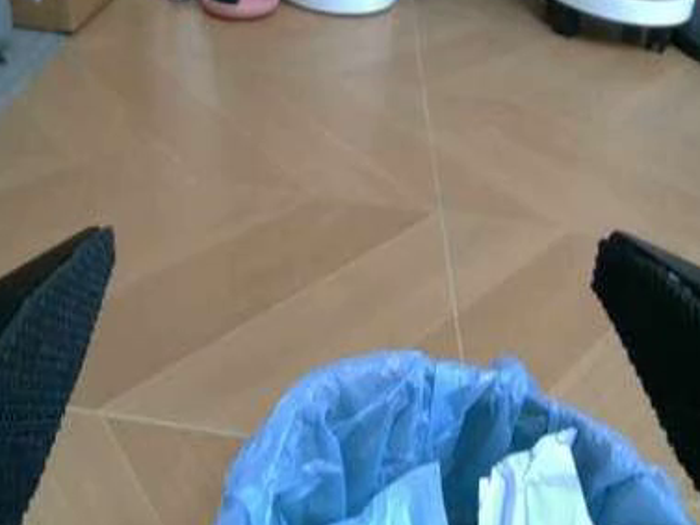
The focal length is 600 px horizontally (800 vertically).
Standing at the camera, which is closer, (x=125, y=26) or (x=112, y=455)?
(x=112, y=455)

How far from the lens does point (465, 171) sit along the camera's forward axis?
1.052 meters

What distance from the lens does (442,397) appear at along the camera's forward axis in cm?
35.8

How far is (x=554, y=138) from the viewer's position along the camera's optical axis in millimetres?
1178

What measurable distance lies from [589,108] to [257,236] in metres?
0.791

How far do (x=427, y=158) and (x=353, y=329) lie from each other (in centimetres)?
40.1

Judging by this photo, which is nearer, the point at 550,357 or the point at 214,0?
the point at 550,357

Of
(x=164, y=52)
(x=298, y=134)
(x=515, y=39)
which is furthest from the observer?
(x=515, y=39)

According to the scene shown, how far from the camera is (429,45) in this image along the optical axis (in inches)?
57.21

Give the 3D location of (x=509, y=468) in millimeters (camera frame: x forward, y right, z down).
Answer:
(321, 82, 80)

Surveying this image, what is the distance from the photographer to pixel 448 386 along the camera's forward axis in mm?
357

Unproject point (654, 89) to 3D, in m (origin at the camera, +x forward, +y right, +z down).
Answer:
(1.398, 0.684, -0.293)

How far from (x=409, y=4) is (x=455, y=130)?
1.985 ft

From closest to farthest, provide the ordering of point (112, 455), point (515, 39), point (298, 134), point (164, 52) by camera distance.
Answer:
point (112, 455) < point (298, 134) < point (164, 52) < point (515, 39)

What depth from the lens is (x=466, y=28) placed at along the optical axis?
61.56 inches

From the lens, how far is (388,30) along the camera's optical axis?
4.906ft

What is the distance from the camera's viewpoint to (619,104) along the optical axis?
1.322 m

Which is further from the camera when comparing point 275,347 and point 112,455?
point 275,347

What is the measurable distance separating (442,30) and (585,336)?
899 mm

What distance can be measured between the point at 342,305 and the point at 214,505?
0.277 meters

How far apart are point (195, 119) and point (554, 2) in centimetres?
105.7

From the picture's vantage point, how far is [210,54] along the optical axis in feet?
4.219

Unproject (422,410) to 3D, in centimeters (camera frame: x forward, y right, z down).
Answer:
(35.5, 4.1, 6.5)
